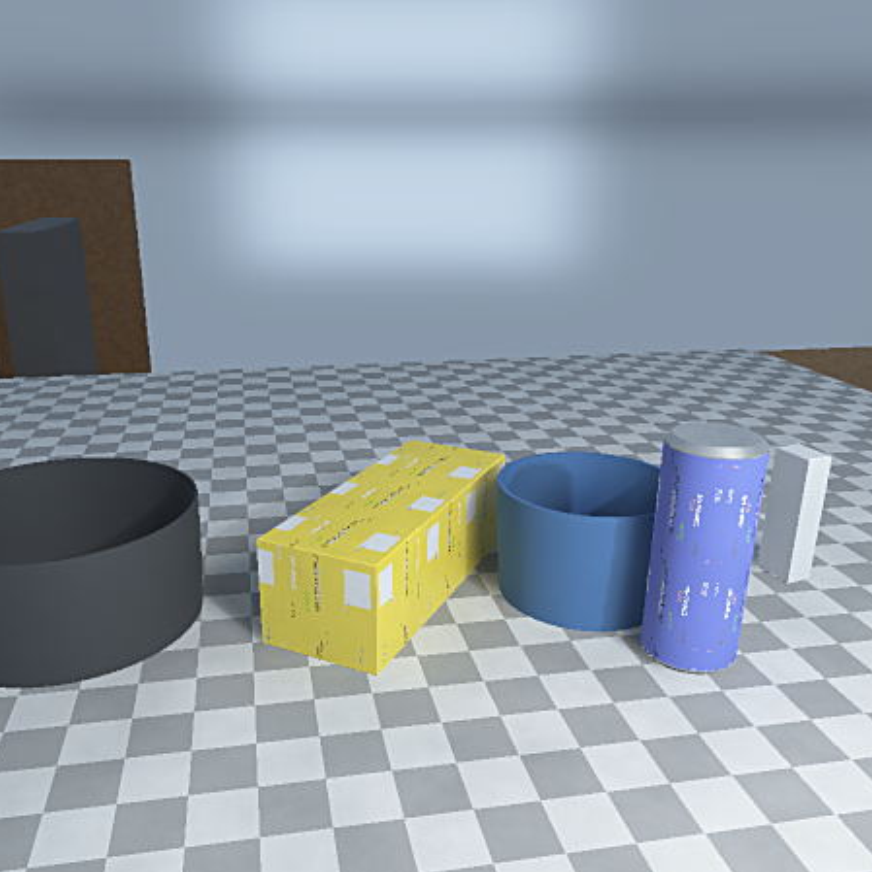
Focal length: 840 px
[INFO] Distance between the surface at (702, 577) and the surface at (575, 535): 8 cm
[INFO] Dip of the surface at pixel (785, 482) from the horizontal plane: 90°
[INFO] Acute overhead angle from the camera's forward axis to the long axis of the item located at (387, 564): 24°
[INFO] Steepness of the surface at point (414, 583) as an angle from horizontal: 90°
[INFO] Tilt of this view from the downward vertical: 72°
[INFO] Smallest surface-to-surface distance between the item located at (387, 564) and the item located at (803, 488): 18 cm
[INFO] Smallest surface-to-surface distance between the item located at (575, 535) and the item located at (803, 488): 8 cm
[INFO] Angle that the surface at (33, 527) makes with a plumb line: 2°
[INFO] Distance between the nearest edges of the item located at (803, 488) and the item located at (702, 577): 10 cm
